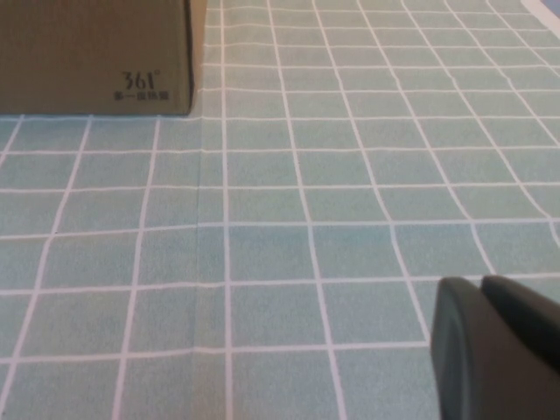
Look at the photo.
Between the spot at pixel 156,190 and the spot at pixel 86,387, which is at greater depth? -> spot at pixel 156,190
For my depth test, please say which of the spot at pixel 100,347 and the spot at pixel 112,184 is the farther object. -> spot at pixel 112,184
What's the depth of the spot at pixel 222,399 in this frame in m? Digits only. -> 0.236
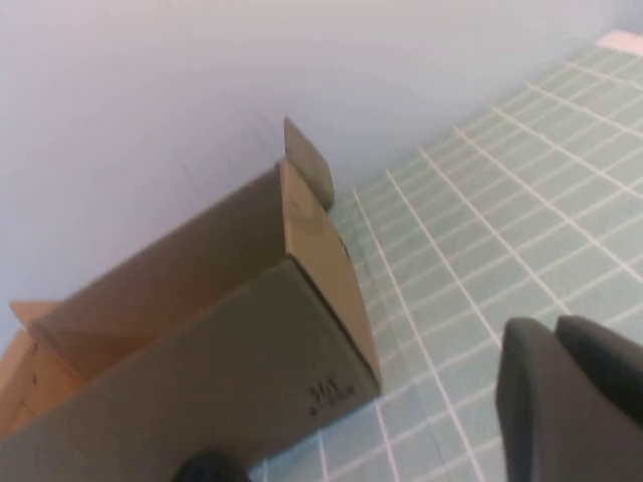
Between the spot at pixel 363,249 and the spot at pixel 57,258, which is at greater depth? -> spot at pixel 57,258
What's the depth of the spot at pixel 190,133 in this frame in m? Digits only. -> 0.725
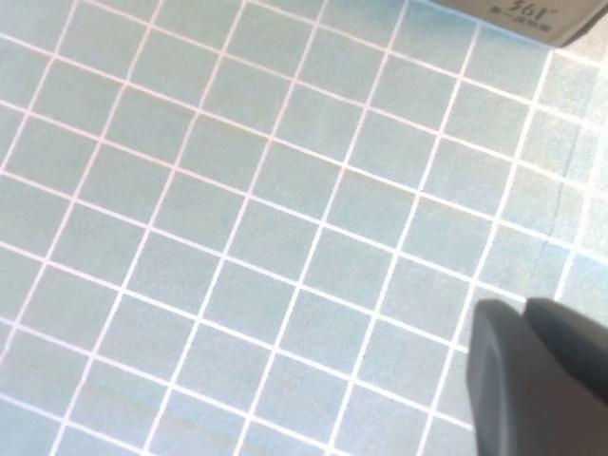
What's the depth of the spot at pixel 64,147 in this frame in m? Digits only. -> 0.357
